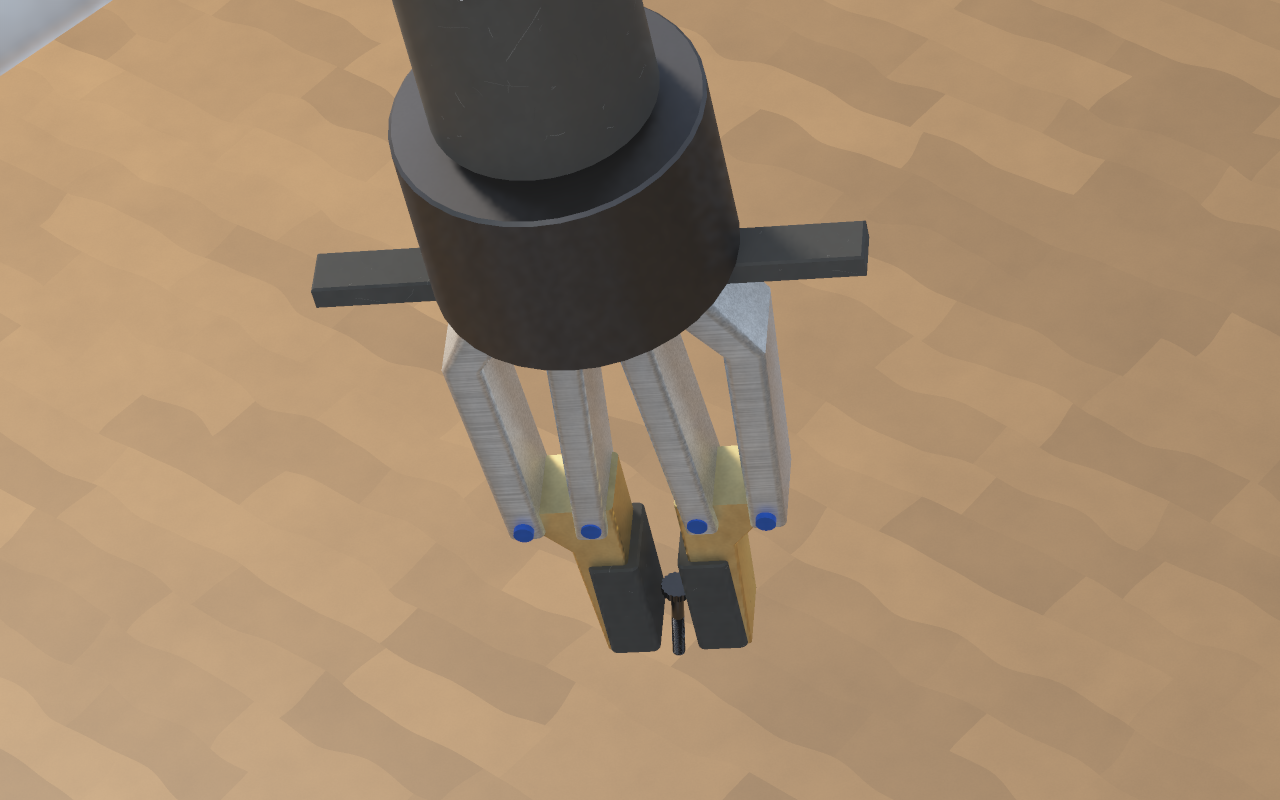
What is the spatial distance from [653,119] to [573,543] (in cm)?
13.3

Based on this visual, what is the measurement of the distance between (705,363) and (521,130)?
135.7cm

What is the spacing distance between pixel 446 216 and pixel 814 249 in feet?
0.27

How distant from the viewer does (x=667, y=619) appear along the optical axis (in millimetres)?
2086

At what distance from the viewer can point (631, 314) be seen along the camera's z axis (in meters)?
0.88

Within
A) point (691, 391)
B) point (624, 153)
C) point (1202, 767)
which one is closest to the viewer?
point (624, 153)

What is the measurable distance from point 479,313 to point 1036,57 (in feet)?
4.85

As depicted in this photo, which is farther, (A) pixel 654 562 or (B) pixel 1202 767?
(B) pixel 1202 767

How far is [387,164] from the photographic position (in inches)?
92.74

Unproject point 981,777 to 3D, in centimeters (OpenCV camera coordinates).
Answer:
(15.3, 16.9, 198.7)

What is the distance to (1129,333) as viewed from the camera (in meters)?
2.18

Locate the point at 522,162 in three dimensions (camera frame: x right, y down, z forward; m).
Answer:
(-0.023, -0.046, 0.859)

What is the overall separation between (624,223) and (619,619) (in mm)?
150

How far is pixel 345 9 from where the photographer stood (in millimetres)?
2457

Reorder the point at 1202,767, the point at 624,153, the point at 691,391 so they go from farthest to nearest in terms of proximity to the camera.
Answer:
the point at 1202,767
the point at 691,391
the point at 624,153

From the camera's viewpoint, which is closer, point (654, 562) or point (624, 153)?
point (624, 153)

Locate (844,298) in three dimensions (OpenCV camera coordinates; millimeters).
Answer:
(103, -51, 2226)

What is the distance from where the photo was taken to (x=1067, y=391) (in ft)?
7.07

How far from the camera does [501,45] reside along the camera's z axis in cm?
83.5

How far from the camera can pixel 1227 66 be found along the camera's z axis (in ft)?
7.58

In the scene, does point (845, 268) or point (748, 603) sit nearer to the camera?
point (845, 268)

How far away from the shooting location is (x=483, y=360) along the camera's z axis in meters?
0.93

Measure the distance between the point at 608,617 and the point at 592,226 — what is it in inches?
5.97
